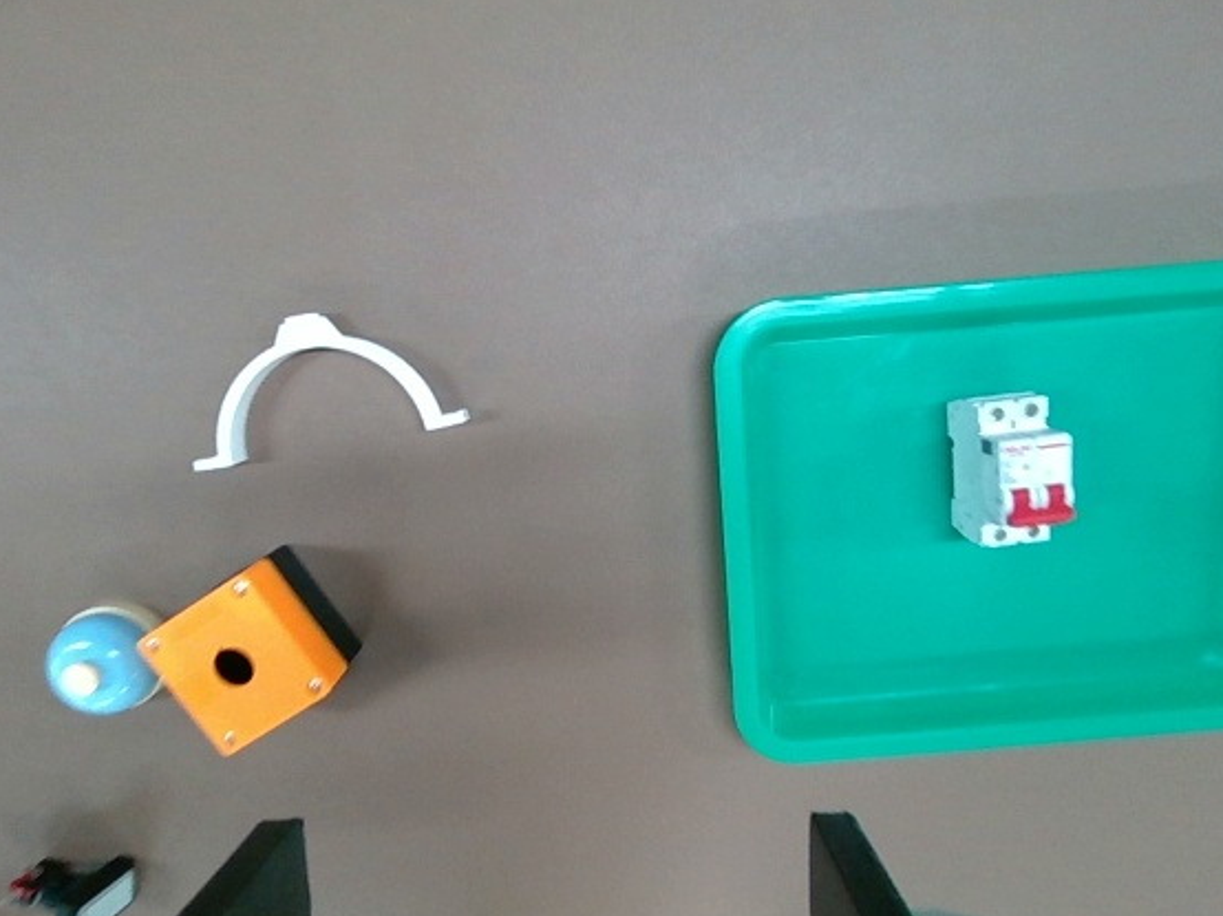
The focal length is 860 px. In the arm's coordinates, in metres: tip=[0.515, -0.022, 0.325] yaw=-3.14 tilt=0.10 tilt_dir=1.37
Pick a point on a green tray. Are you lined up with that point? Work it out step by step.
Green tray: pixel (890, 636)
Going straight down, the gripper lands at: (601, 499)
Error right in the picture: about 0.170 m
Error up in the picture: about -0.084 m
Picture right, in the arm's axes = (cos(yaw), sin(yaw)) = (cos(-3.14), sin(-3.14)) = (-1.000, -0.002)
Picture up, in the arm's axes = (-sin(yaw), cos(yaw)) = (0.002, -1.000)
Move = error right * picture right + error up * picture up = 0.170 * (-1.000, -0.002) + (-0.084) * (0.002, -1.000) = (-0.170, 0.084) m
New position = tip + move = (0.515, -0.022) + (-0.170, 0.084) = (0.345, 0.062) m
Distance to move = sqrt((-0.170)^2 + 0.084^2) = 0.190 m
Lined up (within 0.02 m)? 0.190 >= 0.02, so no
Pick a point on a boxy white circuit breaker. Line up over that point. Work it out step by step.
Boxy white circuit breaker: pixel (1014, 493)
Going straight down, the gripper lands at: (601, 499)
Error right in the picture: about 0.204 m
Error up in the picture: about 0.015 m
Picture right, in the arm's axes = (cos(yaw), sin(yaw)) = (cos(-3.14), sin(-3.14)) = (-1.000, -0.002)
Picture up, in the arm's axes = (-sin(yaw), cos(yaw)) = (0.002, -1.000)
Move = error right * picture right + error up * picture up = 0.204 * (-1.000, -0.002) + 0.015 * (0.002, -1.000) = (-0.204, -0.015) m
New position = tip + move = (0.515, -0.022) + (-0.204, -0.015) = (0.311, -0.037) m
Distance to move = sqrt((-0.204)^2 + (-0.015)^2) = 0.205 m
Lined up to begin with (within 0.02 m)? 0.205 >= 0.02, so no
